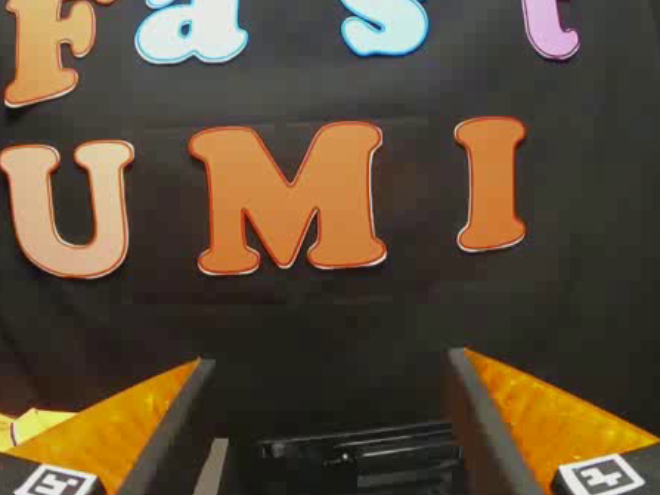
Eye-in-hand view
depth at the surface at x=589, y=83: 36.3 inches.
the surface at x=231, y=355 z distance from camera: 37.1 inches.
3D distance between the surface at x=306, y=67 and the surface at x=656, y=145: 34.9 inches.
